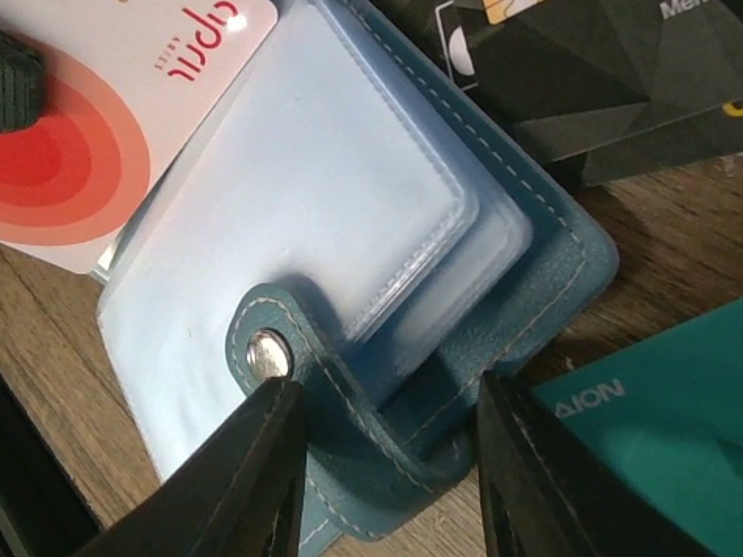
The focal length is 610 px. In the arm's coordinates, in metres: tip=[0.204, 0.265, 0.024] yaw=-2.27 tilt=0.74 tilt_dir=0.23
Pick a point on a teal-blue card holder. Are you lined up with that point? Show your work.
Teal-blue card holder: at (382, 459)
Spot straight below the gripper: (391, 412)
Offset right in the image ≈ 0.003 m
Offset up in the image ≈ -0.004 m
Image right, in the arm's axes = (cos(yaw), sin(yaw)) = (cos(-2.27), sin(-2.27)) = (-0.644, -0.765)
Image up, in the arm's axes = (-sin(yaw), cos(yaw)) = (0.765, -0.644)
Move = offset right × image right + offset up × image up = 0.003 × (-0.644, -0.765) + (-0.004) × (0.765, -0.644) = (-0.005, 0.000) m
Goal = tip + move = (0.204, 0.265) + (-0.005, 0.000) = (0.199, 0.265) m
Distance to move = √((-0.005)² + 0.000²) = 0.005 m
Lined up (within 0.02 m)? 0.005 < 0.02, so yes
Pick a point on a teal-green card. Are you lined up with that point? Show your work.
Teal-green card: at (740, 418)
Spot straight below the gripper: (391, 412)
Offset right in the image ≈ 0.046 m
Offset up in the image ≈ 0.006 m
Image right, in the arm's axes = (cos(yaw), sin(yaw)) = (cos(-2.27), sin(-2.27)) = (-0.644, -0.765)
Image up, in the arm's axes = (-sin(yaw), cos(yaw)) = (0.765, -0.644)
Move = offset right × image right + offset up × image up = 0.046 × (-0.644, -0.765) + 0.006 × (0.765, -0.644) = (-0.025, -0.039) m
Goal = tip + move = (0.204, 0.265) + (-0.025, -0.039) = (0.179, 0.226) m
Distance to move = √((-0.025)² + (-0.039)²) = 0.046 m
Lined up (within 0.02 m)? 0.046 ≥ 0.02, so no
